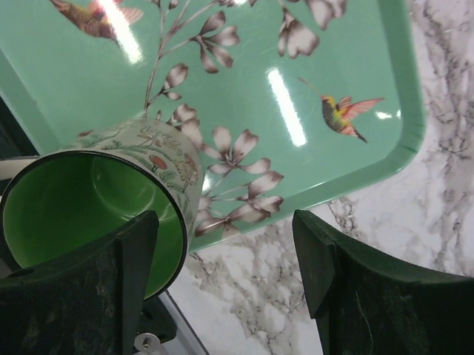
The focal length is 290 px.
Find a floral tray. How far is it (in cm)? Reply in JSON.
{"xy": [293, 94], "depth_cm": 24.4}
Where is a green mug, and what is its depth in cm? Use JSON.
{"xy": [68, 196], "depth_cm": 20.2}
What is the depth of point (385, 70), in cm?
24.0
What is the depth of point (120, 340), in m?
0.10
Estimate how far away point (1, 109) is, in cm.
24.1
